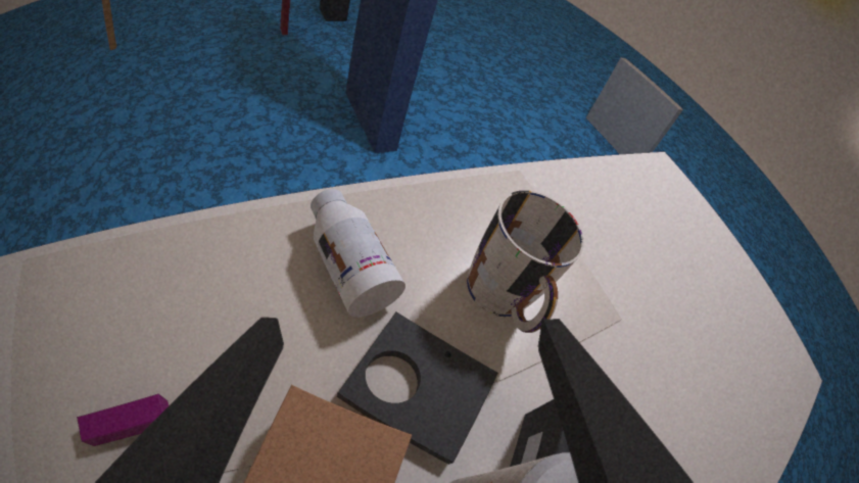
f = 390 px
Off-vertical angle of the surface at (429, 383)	90°
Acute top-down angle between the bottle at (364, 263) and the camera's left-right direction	59°
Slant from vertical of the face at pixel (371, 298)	0°
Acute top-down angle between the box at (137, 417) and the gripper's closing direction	30°
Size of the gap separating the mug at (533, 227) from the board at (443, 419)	4 cm
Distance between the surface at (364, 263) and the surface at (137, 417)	19 cm
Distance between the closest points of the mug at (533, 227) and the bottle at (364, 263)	6 cm
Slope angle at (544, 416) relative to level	90°
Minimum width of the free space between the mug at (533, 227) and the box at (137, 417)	25 cm
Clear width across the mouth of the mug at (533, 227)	7 cm
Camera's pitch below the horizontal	50°
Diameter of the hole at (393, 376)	4 cm
